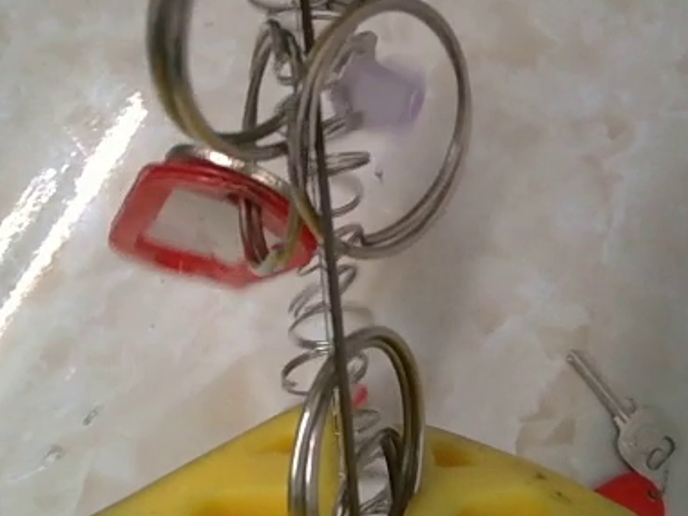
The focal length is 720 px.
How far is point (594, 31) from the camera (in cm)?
33.4
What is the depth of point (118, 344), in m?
0.247
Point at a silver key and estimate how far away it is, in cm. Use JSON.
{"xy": [647, 444], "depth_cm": 26.3}
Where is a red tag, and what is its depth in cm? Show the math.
Pixel: (650, 502)
Edge pixels: (612, 480), (665, 510)
Apparent size = sqrt((665 - 612)^2 + (510 - 480)^2) = 61 px
Real size: about 2.1 cm
Distance from the camera = focal length * real size / apparent size = 720 * 2.1 / 61 = 24.8 cm
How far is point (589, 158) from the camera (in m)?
0.307
